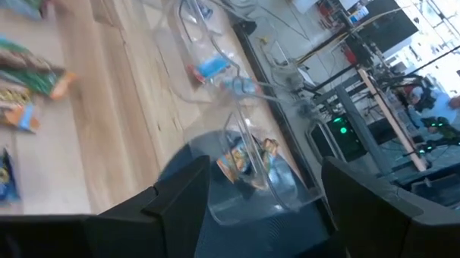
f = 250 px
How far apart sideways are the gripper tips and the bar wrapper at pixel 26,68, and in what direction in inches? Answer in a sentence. The sideways correction needed to align the end effector with the bar wrapper at pixel 26,68 is 8 inches left.
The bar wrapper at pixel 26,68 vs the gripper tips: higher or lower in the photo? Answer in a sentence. In the photo, the bar wrapper at pixel 26,68 appears higher than the gripper tips.
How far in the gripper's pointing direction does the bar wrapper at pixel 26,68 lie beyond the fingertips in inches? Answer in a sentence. The approach depth from the fingertips to the bar wrapper at pixel 26,68 is about 5 inches.
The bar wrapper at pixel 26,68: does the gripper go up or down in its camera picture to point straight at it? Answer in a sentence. In the gripper's camera frame, the direction toward the bar wrapper at pixel 26,68 is up.
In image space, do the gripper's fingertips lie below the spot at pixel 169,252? No.
